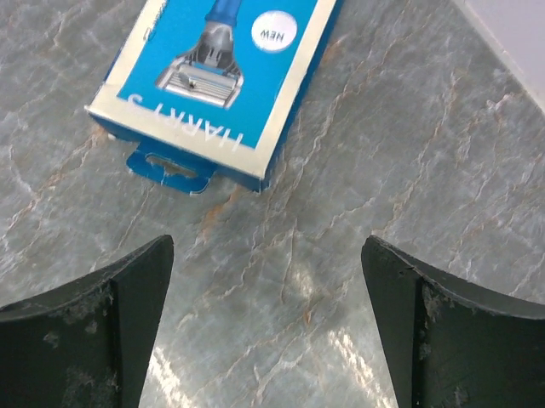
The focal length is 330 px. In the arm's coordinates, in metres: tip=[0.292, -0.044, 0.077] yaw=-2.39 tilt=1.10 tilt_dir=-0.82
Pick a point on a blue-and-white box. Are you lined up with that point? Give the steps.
Blue-and-white box: pixel (205, 84)
Spot straight below the gripper: (267, 254)
Gap right in the image ~ -0.035 m
Gap up in the image ~ 0.099 m
Image right, in the arm's axes = (cos(yaw), sin(yaw)) = (cos(-2.39), sin(-2.39)) = (-0.731, -0.683)
Image up, in the arm's axes = (-sin(yaw), cos(yaw)) = (0.683, -0.731)
Move = gap right * image right + gap up * image up = -0.035 * (-0.731, -0.683) + 0.099 * (0.683, -0.731) = (0.093, -0.048) m
New position = tip + move = (0.292, -0.044) + (0.093, -0.048) = (0.385, -0.092) m
Distance to move = sqrt(0.093**2 + (-0.048)**2) = 0.105 m
Lined up (within 0.02 m)? 0.105 >= 0.02, so no
